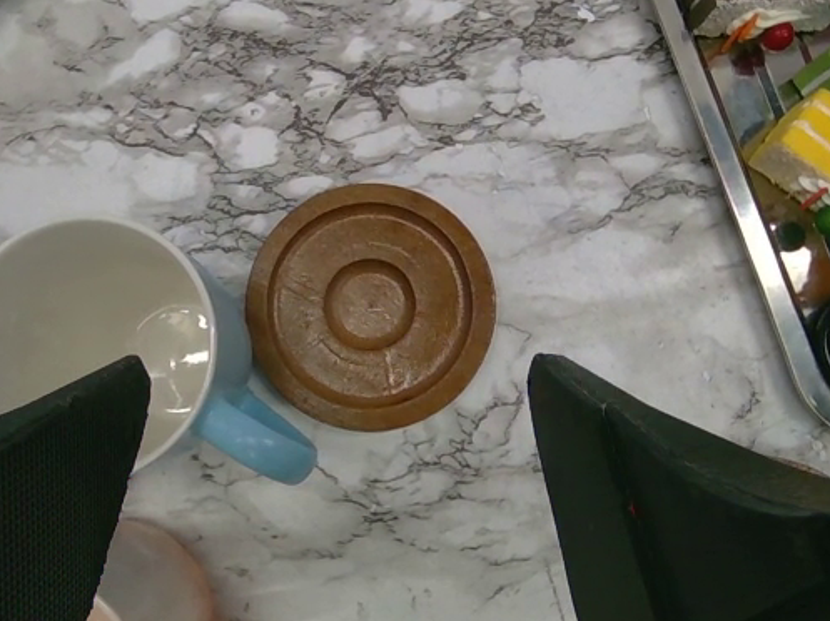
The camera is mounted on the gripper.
> Estimate the brown saucer's real width, not how big it looks in the image.
0.108 m
